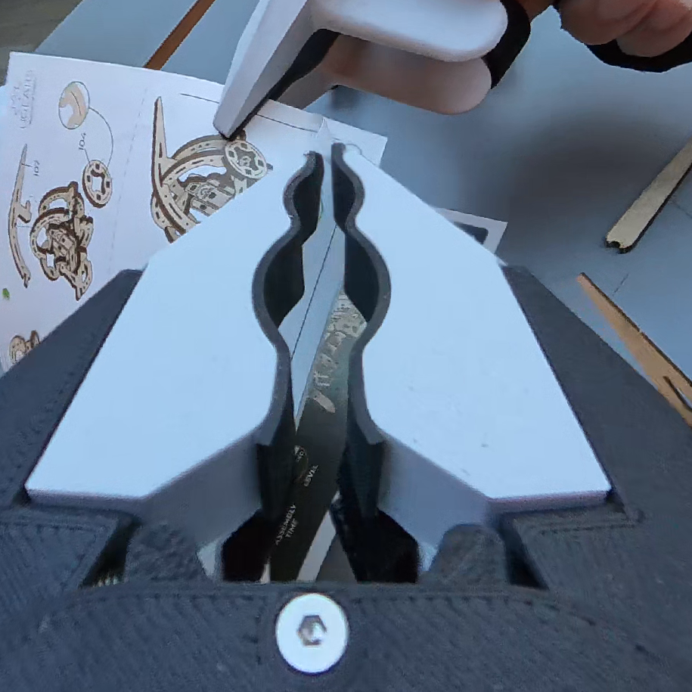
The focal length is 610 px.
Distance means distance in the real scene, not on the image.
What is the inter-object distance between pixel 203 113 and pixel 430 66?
0.224 ft

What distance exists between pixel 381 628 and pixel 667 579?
1.10 inches

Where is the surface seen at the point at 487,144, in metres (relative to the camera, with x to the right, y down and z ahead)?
(0.058, -0.085, 0.239)

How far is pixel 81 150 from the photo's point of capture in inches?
6.51

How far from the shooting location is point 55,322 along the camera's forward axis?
0.590 ft

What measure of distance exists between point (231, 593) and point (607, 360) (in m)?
0.054

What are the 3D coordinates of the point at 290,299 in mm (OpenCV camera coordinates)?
(-10, -10, 110)

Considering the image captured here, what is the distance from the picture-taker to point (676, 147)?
20.7 centimetres

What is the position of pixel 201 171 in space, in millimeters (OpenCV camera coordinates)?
(-39, -48, 155)

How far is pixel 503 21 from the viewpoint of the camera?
142mm

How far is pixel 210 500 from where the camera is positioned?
0.074m

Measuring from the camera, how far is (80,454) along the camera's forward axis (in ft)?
0.238

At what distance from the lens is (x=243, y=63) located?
145mm

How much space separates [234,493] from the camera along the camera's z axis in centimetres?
7.6

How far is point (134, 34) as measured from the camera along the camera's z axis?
1.342 feet
